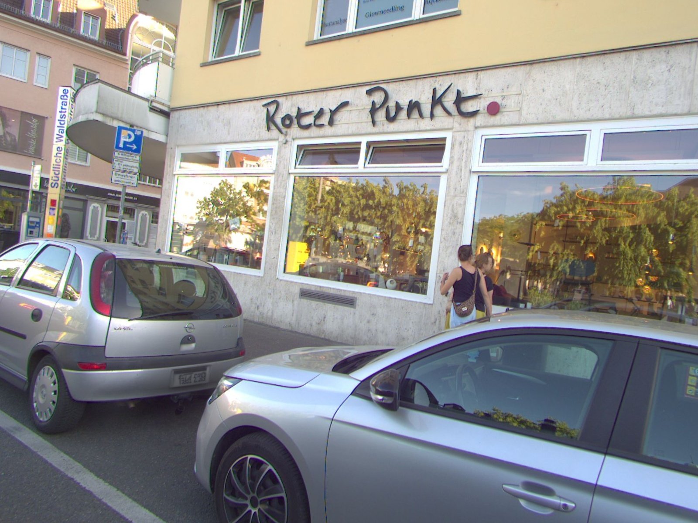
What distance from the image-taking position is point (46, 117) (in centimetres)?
2381

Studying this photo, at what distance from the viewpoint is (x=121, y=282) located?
349cm

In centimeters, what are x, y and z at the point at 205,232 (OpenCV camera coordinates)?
(-335, -65, 1042)

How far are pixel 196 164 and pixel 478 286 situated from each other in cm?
827

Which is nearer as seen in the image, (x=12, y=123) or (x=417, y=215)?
(x=417, y=215)

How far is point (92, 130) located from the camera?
1045 centimetres

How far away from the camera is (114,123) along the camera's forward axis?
9777mm

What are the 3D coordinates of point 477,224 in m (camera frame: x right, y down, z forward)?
(2.00, -0.56, 6.59)

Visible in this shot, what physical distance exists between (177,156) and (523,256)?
884 centimetres

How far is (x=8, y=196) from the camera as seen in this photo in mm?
23367

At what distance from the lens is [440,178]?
6.51 m

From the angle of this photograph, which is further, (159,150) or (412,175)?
(159,150)

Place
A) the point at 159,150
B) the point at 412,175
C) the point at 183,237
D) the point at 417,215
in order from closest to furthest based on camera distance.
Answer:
the point at 412,175
the point at 183,237
the point at 159,150
the point at 417,215

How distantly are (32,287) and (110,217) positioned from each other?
25.3 m

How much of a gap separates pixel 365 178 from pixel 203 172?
4157 mm

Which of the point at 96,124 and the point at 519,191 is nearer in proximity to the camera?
the point at 96,124

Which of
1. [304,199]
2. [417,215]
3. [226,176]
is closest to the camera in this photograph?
[304,199]

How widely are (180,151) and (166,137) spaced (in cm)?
67

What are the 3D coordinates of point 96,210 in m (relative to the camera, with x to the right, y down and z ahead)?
(-14.06, -2.73, 25.18)

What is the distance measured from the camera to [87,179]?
2497 centimetres

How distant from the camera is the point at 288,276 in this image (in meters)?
8.28

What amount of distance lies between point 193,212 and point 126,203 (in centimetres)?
1769

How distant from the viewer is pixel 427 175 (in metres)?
6.73
